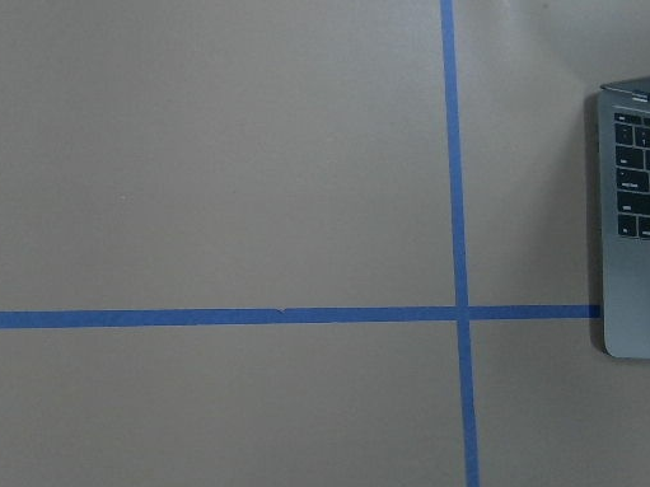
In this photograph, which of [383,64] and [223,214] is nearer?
[223,214]

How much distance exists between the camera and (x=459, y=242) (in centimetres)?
42.8

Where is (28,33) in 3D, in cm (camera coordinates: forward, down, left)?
(35.8, -13.0, 18.4)

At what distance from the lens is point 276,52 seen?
15.89 inches

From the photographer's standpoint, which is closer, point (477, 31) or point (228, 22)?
point (228, 22)

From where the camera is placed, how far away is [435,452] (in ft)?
1.33

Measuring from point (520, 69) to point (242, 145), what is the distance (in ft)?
0.75

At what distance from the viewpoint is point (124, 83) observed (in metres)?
0.37

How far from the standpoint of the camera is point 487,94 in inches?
17.69

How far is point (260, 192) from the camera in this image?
390 millimetres

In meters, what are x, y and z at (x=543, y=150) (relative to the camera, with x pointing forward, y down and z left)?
(0.458, -0.071, -0.168)

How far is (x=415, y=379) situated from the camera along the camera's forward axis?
16.01 inches

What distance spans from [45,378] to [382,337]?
0.21 meters

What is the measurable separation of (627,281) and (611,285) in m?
0.02

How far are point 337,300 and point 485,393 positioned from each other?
0.414 ft

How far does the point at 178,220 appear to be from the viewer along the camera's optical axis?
372mm

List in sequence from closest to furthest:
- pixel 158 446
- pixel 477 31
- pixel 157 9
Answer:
pixel 158 446 < pixel 157 9 < pixel 477 31

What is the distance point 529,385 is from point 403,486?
0.385 ft

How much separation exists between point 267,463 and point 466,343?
0.522 ft

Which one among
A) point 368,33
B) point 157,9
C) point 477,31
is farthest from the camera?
point 477,31

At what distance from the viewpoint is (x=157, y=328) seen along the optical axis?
1.187ft

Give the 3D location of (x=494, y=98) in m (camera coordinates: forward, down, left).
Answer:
(0.451, -0.110, -0.128)

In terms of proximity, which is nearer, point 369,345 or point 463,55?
point 369,345
